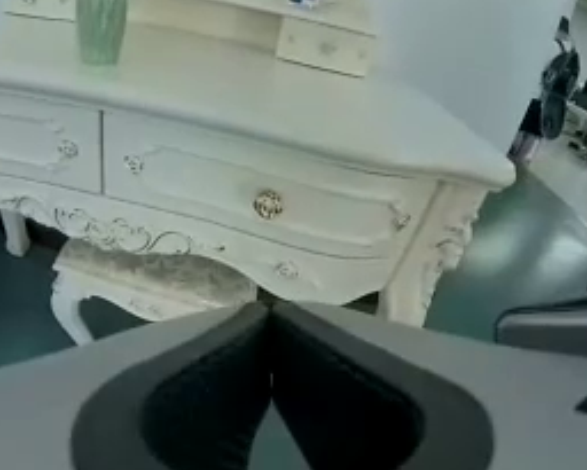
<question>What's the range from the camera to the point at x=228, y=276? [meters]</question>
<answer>~0.60 m</answer>
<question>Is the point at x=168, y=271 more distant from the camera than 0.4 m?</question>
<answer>Yes</answer>
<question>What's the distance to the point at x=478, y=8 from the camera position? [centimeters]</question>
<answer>~64 cm</answer>
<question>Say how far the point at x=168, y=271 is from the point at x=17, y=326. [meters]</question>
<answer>~0.60 m</answer>
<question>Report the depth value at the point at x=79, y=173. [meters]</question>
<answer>~0.37 m</answer>
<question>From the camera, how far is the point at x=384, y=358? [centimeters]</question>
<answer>~8 cm</answer>
